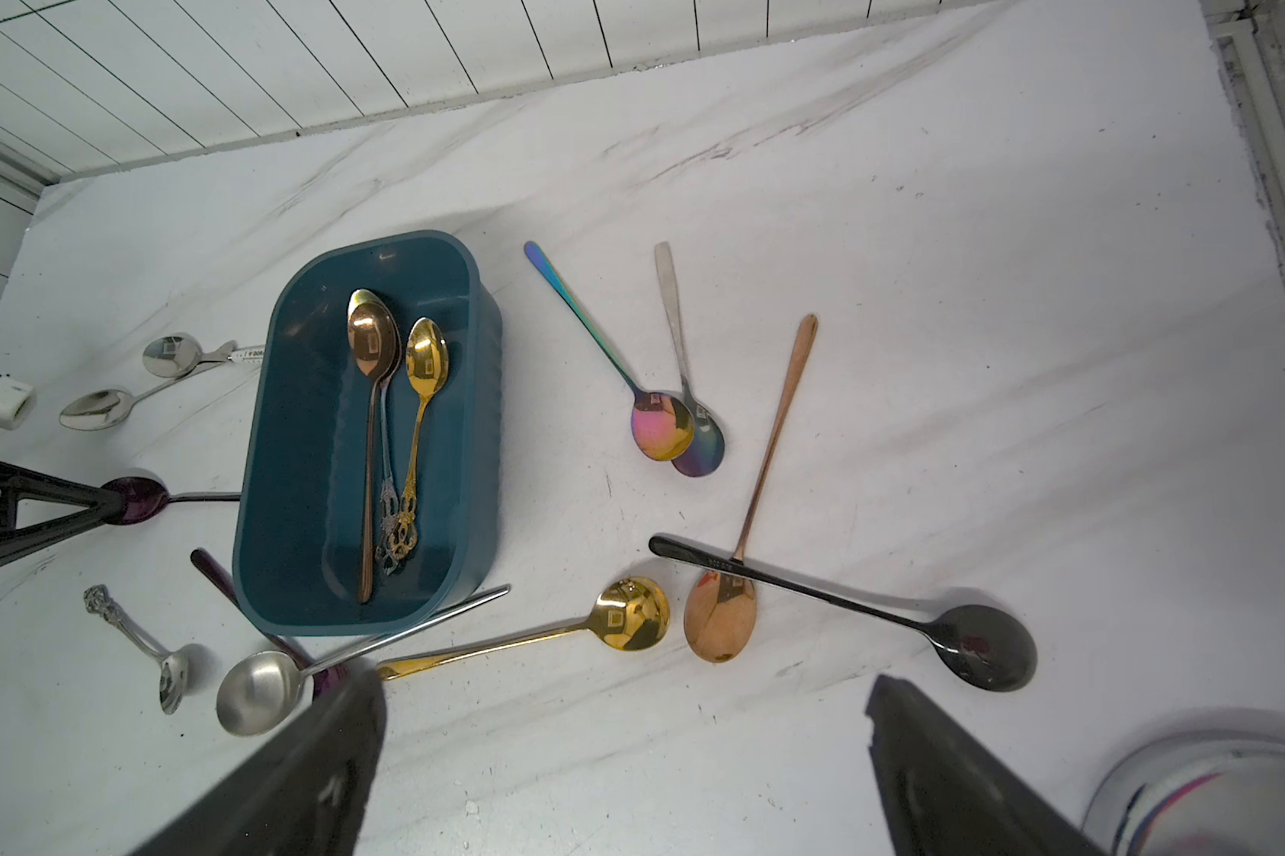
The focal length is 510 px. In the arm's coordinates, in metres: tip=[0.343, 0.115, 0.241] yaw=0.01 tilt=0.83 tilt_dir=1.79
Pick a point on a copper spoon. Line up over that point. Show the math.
Copper spoon: pixel (722, 597)
Where the gripper would land: (710, 642)
Gap right in the picture ≈ 0.008 m
Gap up in the picture ≈ 0.022 m
Picture right, in the arm's axes = (cos(yaw), sin(yaw)) = (cos(0.01), sin(0.01)) = (1.000, 0.010)
Picture up, in the arm's axes = (-sin(yaw), cos(yaw)) = (-0.010, 1.000)
Move = gap right × picture right + gap up × picture up = 0.008 × (1.000, 0.010) + 0.022 × (-0.010, 1.000) = (0.008, 0.022) m
New position = tip + move = (0.343, 0.115) + (0.008, 0.022) = (0.351, 0.137) m
Distance to move = √(0.008² + 0.022²) = 0.023 m
Lined up already (within 0.02 m)? 0.023 ≥ 0.02, so no
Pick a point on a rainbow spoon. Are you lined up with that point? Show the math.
Rainbow spoon: pixel (661, 423)
Where the gripper would land: (710, 642)
Gap right in the picture ≈ -0.023 m
Gap up in the picture ≈ 0.117 m
Picture right, in the arm's axes = (cos(yaw), sin(yaw)) = (cos(0.01), sin(0.01)) = (1.000, 0.010)
Picture up, in the arm's axes = (-sin(yaw), cos(yaw)) = (-0.010, 1.000)
Move = gap right × picture right + gap up × picture up = -0.023 × (1.000, 0.010) + 0.117 × (-0.010, 1.000) = (-0.024, 0.117) m
New position = tip + move = (0.343, 0.115) + (-0.024, 0.117) = (0.319, 0.232) m
Distance to move = √((-0.024)² + 0.117²) = 0.119 m
Lined up (within 0.02 m)? 0.119 ≥ 0.02, so no
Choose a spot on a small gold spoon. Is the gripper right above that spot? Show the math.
Small gold spoon: pixel (626, 619)
Where the gripper would land: (710, 642)
Gap right in the picture ≈ -0.048 m
Gap up in the picture ≈ 0.010 m
Picture right, in the arm's axes = (cos(yaw), sin(yaw)) = (cos(0.01), sin(0.01)) = (1.000, 0.010)
Picture up, in the arm's axes = (-sin(yaw), cos(yaw)) = (-0.010, 1.000)
Move = gap right × picture right + gap up × picture up = -0.048 × (1.000, 0.010) + 0.010 × (-0.010, 1.000) = (-0.048, 0.010) m
New position = tip + move = (0.343, 0.115) + (-0.048, 0.010) = (0.295, 0.125) m
Distance to move = √((-0.048)² + 0.010²) = 0.049 m
Lined up (within 0.02 m)? 0.049 ≥ 0.02, so no
